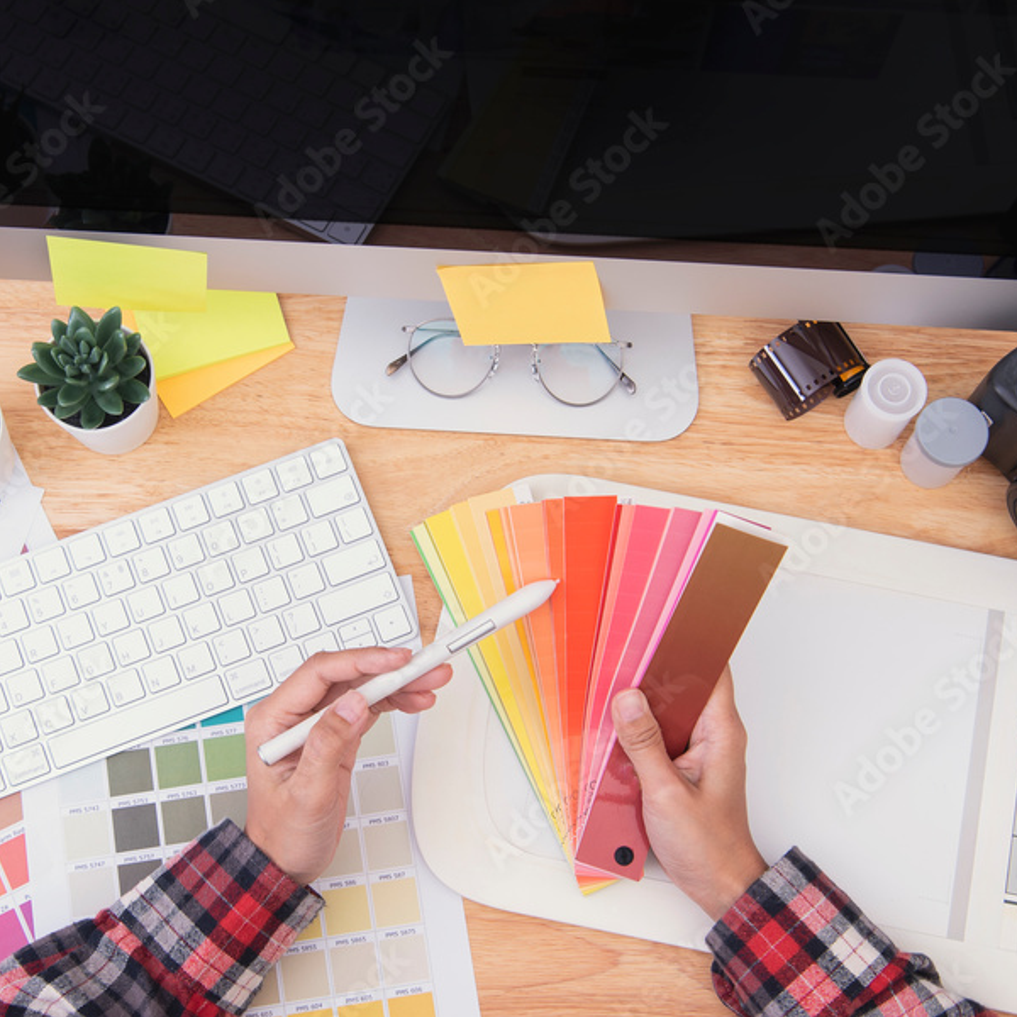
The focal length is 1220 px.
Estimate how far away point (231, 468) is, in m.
0.636
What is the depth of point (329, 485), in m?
0.619
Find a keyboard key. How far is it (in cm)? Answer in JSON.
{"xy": [136, 722], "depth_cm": 59.1}
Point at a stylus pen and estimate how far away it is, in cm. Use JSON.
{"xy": [422, 660], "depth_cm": 53.5}
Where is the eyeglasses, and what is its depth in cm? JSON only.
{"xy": [482, 365], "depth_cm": 65.7}
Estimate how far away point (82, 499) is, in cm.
63.0
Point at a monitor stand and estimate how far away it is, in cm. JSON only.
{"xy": [516, 382], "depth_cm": 65.3}
